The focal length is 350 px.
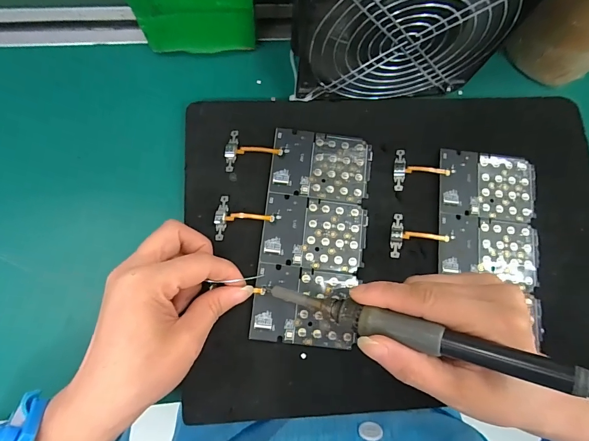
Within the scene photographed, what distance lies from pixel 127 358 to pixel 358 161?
0.21 metres

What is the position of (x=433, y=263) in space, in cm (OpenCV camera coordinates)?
(10.9, 3.4, 27.7)

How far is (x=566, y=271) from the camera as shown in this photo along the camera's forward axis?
0.945 ft

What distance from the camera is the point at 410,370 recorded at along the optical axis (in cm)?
18.5

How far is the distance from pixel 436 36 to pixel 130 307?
10.22 inches

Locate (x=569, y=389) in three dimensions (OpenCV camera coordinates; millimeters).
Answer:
(116, 72, 149)

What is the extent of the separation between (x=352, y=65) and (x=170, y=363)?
237 millimetres

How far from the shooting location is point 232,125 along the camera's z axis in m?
0.29

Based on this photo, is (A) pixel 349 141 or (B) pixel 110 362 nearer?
(B) pixel 110 362

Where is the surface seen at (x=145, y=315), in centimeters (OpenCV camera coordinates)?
(-8.3, 5.3, 19.6)

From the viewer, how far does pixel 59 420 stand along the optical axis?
194mm

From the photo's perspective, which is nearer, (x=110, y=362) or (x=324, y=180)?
(x=110, y=362)

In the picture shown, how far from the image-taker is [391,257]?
27.7 centimetres

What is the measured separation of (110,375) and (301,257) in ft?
0.47

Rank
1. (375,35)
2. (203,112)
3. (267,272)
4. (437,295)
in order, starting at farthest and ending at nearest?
1. (203,112)
2. (267,272)
3. (375,35)
4. (437,295)

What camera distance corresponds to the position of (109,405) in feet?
0.62

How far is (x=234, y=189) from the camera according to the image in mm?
283

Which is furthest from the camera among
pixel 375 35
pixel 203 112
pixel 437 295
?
pixel 203 112

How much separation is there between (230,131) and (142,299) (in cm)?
15.3

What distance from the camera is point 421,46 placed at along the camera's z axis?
24.8 centimetres

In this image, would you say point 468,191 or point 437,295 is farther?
point 468,191

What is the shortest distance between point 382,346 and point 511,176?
19.9 centimetres

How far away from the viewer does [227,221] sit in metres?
0.27
